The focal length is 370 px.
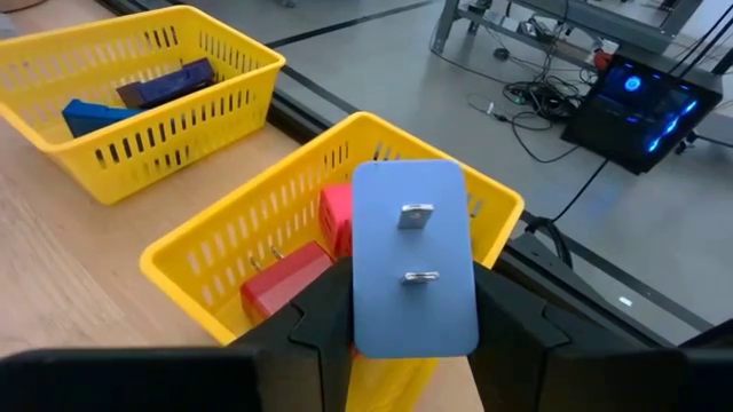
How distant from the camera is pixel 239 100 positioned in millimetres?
248

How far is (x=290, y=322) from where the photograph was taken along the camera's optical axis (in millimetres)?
66

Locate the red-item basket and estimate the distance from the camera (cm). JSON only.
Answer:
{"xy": [229, 269], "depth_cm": 18.5}

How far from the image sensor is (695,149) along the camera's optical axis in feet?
7.306

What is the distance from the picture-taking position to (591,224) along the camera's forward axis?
1604 millimetres

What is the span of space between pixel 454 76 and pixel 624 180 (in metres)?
1.148

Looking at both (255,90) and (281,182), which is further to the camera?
(255,90)

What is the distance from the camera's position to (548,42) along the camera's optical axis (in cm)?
239.6

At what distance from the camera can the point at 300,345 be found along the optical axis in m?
0.059

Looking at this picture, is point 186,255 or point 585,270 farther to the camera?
point 585,270

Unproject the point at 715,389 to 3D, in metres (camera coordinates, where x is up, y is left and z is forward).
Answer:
(-0.017, -0.033, 0.035)

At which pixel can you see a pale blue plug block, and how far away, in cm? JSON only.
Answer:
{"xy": [414, 258], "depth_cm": 8.6}

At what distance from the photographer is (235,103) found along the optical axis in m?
0.246

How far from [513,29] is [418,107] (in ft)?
3.415

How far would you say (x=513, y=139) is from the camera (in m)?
1.988

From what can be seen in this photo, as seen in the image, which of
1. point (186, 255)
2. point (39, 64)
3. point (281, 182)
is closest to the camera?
point (186, 255)

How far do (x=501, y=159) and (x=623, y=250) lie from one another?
0.657 meters

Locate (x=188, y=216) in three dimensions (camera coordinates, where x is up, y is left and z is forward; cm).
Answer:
(-0.6, 11.1, 22.8)

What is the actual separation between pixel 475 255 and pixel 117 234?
0.662ft
